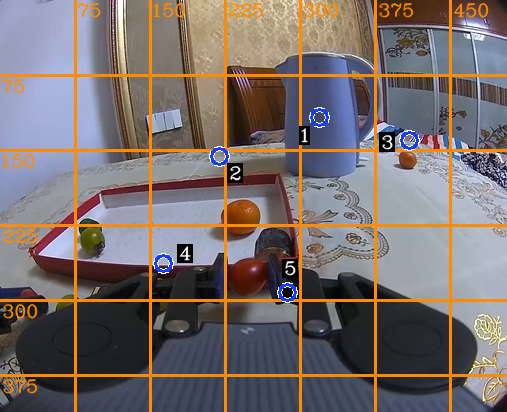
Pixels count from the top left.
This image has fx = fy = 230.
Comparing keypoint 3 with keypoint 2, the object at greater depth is keypoint 3.
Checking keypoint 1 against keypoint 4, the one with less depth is keypoint 4.
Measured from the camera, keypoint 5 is 9.3 cm away.
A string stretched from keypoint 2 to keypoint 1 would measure 30.9 cm.
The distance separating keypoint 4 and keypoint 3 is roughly 205.0 cm.
